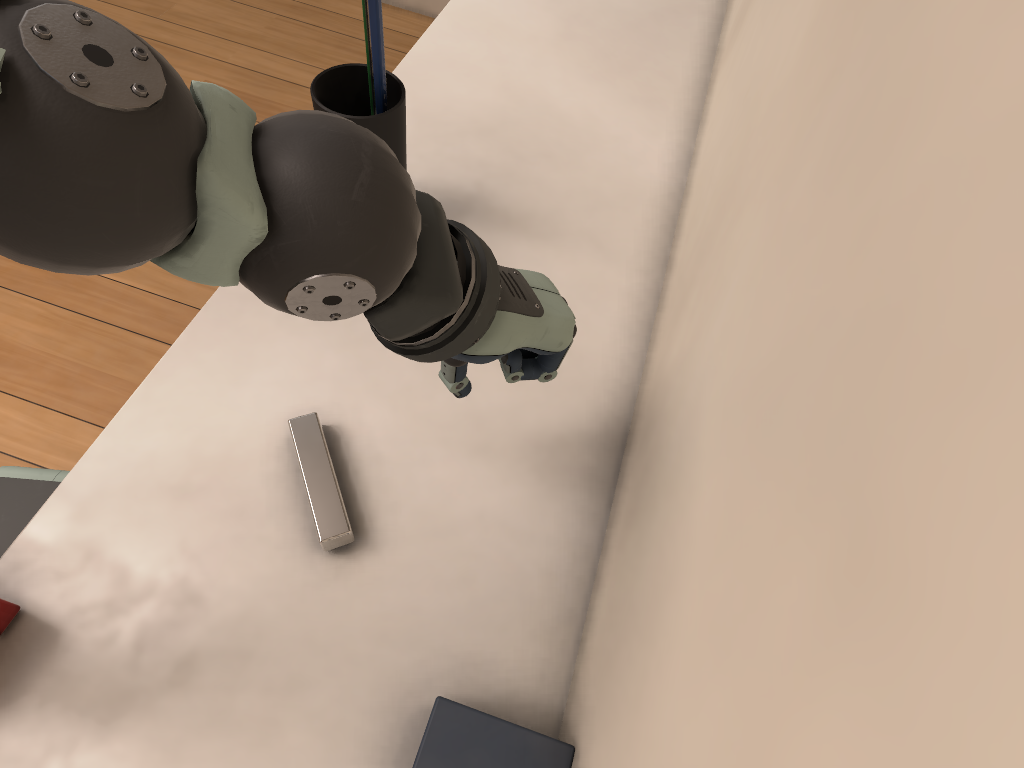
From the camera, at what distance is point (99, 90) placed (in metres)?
0.136

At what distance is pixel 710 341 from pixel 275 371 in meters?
0.343

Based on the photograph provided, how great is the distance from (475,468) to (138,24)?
2.695m

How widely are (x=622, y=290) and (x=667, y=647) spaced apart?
1.322ft

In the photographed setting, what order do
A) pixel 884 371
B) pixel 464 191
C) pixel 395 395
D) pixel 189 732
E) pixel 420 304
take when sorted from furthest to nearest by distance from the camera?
pixel 464 191
pixel 395 395
pixel 189 732
pixel 420 304
pixel 884 371

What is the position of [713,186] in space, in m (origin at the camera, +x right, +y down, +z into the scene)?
(0.165, -0.161, 0.482)

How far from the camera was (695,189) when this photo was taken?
1.914ft

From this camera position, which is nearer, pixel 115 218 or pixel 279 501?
pixel 115 218

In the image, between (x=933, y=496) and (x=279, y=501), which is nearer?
(x=933, y=496)

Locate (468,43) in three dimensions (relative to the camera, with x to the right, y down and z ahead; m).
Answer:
(-0.057, -0.449, 0.779)

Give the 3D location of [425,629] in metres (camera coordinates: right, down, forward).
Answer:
(-0.058, 0.164, 0.394)

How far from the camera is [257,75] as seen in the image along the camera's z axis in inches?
85.91

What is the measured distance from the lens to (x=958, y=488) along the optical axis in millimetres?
106

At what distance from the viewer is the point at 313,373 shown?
1.598 ft

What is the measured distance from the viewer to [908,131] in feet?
0.565

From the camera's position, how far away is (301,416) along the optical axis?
0.441 meters

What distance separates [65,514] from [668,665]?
1.340 ft

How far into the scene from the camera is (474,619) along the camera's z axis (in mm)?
402

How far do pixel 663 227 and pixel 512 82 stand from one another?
0.288 m

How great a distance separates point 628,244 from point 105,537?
0.515 m

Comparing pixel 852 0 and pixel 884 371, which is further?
pixel 852 0

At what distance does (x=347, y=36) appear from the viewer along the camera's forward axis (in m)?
2.389

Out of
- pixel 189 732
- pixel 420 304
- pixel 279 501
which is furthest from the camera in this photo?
pixel 279 501
